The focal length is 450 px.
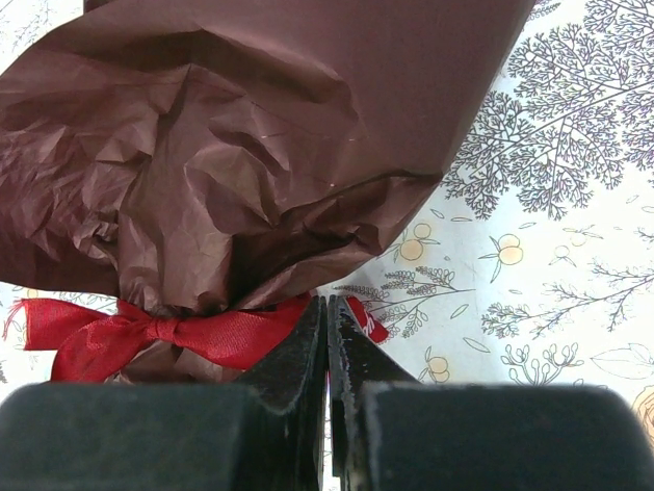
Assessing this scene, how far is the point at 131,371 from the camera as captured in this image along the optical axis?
0.192 meters

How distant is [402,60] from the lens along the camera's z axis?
15.6 cm

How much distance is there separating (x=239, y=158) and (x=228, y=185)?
0.011 metres

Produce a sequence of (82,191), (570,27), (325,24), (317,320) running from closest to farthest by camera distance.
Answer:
1. (317,320)
2. (325,24)
3. (82,191)
4. (570,27)

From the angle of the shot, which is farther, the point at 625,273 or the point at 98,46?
the point at 625,273

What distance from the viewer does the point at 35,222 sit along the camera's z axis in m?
0.186

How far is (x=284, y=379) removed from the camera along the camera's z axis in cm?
7.9

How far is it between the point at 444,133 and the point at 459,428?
14.7 centimetres

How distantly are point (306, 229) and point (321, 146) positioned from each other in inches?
1.32

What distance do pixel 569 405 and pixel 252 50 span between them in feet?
0.477

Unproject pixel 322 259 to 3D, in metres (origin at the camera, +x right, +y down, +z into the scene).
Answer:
(-0.002, 0.006, 0.177)

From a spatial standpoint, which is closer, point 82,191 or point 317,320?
point 317,320

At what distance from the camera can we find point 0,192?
18.2 cm

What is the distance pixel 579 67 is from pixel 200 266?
19.0 cm

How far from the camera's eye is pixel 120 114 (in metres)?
0.174

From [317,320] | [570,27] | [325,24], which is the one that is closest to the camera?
[317,320]

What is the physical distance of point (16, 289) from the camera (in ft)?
0.993

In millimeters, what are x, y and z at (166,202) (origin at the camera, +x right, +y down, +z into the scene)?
(-63, -17, 178)

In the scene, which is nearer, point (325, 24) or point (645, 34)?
point (325, 24)

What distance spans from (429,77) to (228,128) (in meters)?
0.074

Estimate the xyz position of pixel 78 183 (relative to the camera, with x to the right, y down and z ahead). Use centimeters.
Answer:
(-10.1, -2.5, 18.3)

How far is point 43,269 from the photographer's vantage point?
0.191 meters

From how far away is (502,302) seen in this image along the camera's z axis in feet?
0.711
